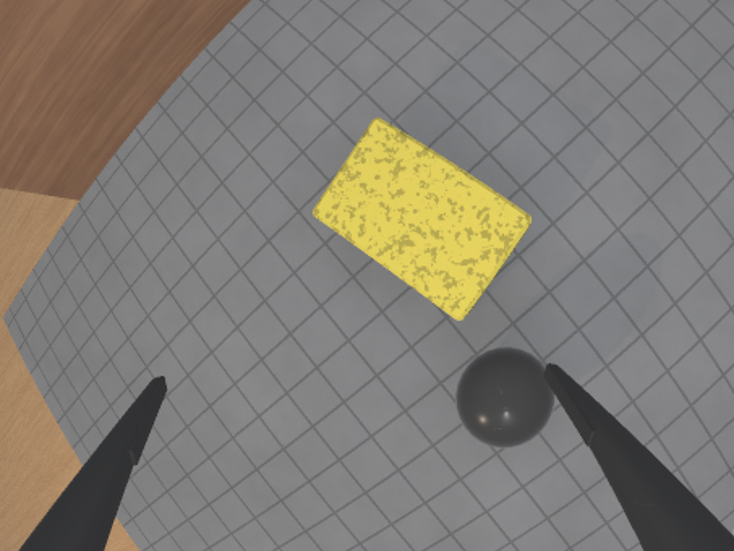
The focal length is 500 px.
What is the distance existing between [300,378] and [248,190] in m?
0.121

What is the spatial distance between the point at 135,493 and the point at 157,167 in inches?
9.68

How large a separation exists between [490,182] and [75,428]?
360 millimetres

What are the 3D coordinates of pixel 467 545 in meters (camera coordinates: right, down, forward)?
(0.063, 0.159, 0.267)

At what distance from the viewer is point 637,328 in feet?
0.809

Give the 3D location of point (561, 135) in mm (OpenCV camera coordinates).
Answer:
(108, -78, 259)

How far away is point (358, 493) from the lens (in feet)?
0.936

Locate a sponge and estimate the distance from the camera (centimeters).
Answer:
(422, 217), 24.4 centimeters

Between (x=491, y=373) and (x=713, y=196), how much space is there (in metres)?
0.164

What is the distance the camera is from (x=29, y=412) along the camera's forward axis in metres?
1.242

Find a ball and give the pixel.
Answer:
(504,397)

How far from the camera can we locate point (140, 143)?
1.088 ft

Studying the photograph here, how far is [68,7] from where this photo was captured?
0.395 metres

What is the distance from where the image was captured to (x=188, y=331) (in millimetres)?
317

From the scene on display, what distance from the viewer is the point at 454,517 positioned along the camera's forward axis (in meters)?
0.270

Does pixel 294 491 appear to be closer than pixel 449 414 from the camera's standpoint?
No

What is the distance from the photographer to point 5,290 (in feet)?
4.179
